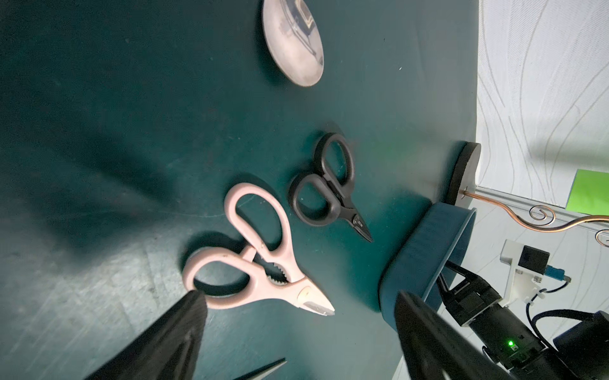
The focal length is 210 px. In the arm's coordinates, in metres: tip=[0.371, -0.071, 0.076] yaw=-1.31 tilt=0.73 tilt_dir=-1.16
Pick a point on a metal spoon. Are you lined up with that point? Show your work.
Metal spoon: at (293, 42)
Where the gripper would land if lowered straight down: (236, 238)
Error right in the image ≈ 0.038 m
Error up in the image ≈ 0.106 m
Image right, in the arm's axes = (cos(yaw), sin(yaw)) = (cos(-1.31), sin(-1.31)) = (0.258, -0.966)
Image up, in the arm's axes = (-sin(yaw), cos(yaw)) = (0.966, 0.258)
Move = error right × image right + error up × image up = 0.038 × (0.258, -0.966) + 0.106 × (0.966, 0.258) = (0.112, -0.009) m
Goal = tip + move = (0.371, -0.071) + (0.112, -0.009) = (0.483, -0.080) m
Distance to move = √(0.112² + (-0.009)²) = 0.112 m
Lined up (within 0.02 m)? 0.112 ≥ 0.02, so no
